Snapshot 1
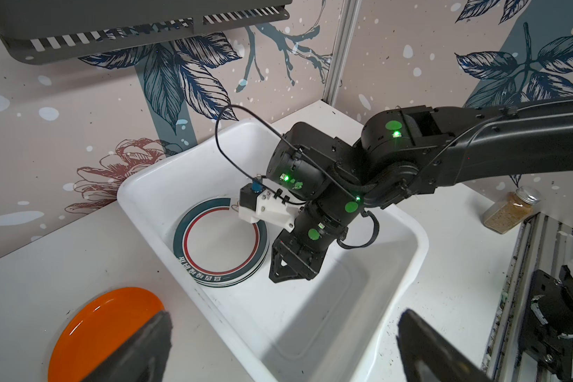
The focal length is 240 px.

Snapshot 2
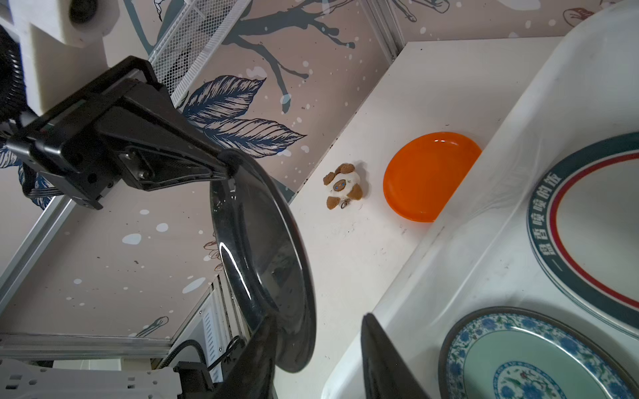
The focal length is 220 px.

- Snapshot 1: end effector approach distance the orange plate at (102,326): 180 millimetres
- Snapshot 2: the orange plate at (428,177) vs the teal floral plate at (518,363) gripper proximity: the teal floral plate
